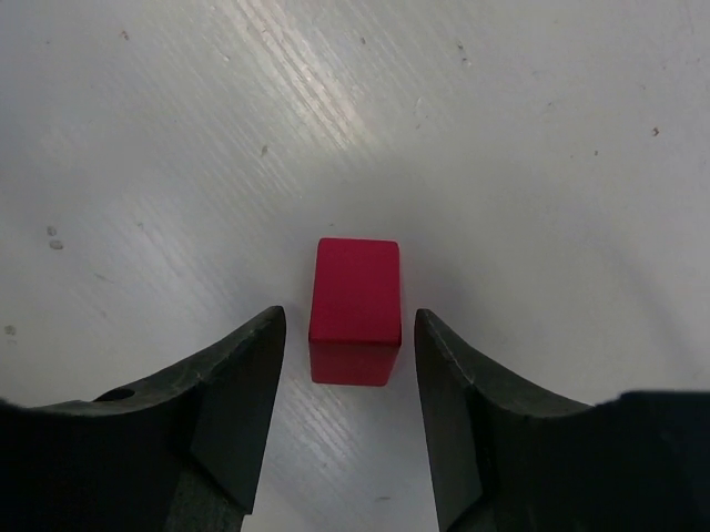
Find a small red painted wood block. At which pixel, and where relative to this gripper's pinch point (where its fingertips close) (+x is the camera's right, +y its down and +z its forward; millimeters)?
[355,305], offset (3, -5, -8)

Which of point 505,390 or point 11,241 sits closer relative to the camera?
point 505,390

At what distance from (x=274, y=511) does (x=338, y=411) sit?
0.174 ft

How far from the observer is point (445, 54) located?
14.9cm

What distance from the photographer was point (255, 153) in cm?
15.3

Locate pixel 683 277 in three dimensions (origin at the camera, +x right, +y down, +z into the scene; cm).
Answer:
(12.5, 0.6, 16.9)

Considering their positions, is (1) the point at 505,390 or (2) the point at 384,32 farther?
(2) the point at 384,32

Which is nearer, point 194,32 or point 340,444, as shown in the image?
point 194,32

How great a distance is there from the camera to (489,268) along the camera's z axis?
165 mm

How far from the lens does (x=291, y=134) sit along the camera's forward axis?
0.499 ft

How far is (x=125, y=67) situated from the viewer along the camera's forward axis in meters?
0.145

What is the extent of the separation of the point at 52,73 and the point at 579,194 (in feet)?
0.621

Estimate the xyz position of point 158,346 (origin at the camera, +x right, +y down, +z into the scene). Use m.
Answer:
(-0.079, 0.032, 0.165)

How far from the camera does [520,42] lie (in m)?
0.150

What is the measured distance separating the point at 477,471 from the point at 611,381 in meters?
0.143

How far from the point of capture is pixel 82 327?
0.162 meters

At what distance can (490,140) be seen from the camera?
15.6 centimetres

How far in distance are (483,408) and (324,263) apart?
0.092 m
